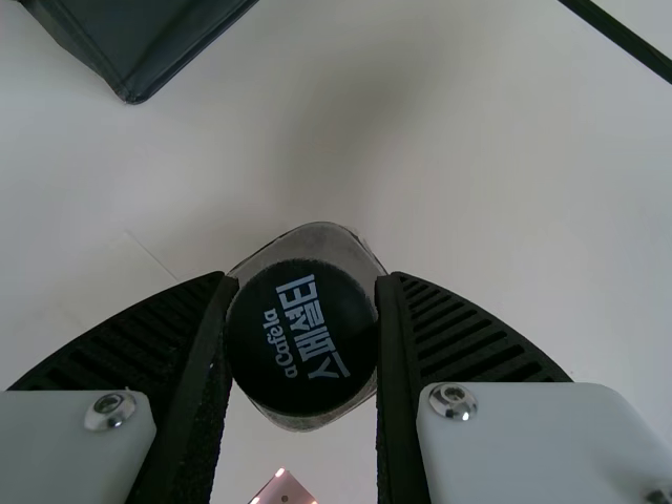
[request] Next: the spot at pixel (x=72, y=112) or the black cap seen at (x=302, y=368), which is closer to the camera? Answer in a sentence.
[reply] I'd say the black cap seen at (x=302, y=368).
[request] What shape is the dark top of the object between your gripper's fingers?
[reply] Round, like a circle
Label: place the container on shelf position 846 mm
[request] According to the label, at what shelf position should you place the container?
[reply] The label says to place it at shelf position 846 mm.
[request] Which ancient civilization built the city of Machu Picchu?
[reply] The Inca civilization built Machu Picchu.
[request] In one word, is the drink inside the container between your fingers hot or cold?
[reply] Can't tell
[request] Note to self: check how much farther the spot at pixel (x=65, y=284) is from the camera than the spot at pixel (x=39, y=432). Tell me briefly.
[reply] 19.8 cm behind.
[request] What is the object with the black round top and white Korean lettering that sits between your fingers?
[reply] It looks like a drink container with a black cap, seen from above.
